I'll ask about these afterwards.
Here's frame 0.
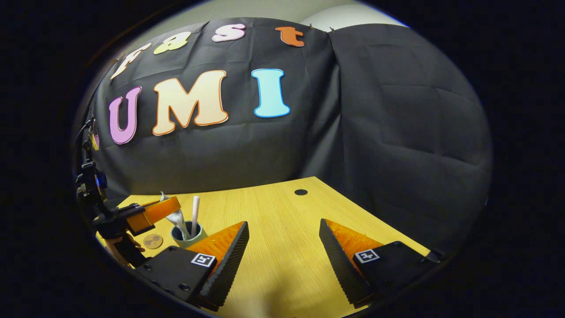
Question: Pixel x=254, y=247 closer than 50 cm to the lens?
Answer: Yes

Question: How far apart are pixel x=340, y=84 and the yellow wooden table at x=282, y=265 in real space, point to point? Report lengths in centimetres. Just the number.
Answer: 94

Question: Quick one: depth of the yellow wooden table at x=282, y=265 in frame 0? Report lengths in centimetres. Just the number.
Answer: 22

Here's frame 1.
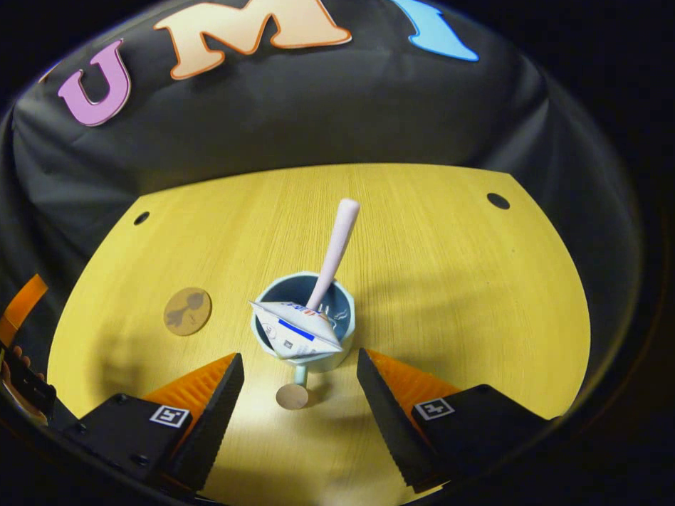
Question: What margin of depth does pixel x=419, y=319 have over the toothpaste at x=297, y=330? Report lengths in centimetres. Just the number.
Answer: 12

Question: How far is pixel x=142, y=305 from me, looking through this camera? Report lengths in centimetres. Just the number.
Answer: 25

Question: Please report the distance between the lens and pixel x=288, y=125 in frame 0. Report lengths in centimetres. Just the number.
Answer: 66

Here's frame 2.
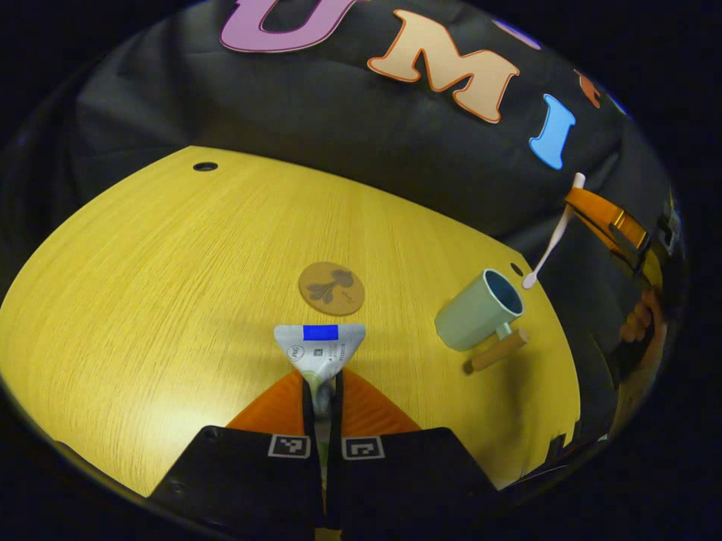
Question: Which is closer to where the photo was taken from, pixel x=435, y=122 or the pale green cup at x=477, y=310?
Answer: pale green cup at x=477, y=310

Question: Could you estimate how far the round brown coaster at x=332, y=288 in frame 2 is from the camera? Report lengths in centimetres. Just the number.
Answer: 26

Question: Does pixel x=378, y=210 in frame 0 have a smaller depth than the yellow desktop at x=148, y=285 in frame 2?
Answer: No

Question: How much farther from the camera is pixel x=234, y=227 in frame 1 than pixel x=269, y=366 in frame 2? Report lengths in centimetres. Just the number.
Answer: 18

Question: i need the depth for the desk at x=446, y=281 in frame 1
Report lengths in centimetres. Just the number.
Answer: 27

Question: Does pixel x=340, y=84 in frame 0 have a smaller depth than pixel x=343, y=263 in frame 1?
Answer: No

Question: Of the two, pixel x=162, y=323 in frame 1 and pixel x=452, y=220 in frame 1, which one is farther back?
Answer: pixel x=452, y=220 in frame 1

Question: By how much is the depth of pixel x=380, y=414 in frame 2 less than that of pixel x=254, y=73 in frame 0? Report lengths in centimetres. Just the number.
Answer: 48

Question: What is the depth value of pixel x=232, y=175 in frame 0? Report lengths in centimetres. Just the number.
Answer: 61

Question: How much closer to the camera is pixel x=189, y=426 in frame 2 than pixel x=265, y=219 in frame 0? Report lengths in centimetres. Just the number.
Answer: 28

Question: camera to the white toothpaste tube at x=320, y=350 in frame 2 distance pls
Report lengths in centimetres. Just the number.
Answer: 12

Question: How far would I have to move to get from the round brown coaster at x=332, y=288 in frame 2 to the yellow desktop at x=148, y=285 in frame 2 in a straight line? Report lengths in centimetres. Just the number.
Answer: 20

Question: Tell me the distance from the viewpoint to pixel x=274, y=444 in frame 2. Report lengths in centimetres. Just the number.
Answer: 6

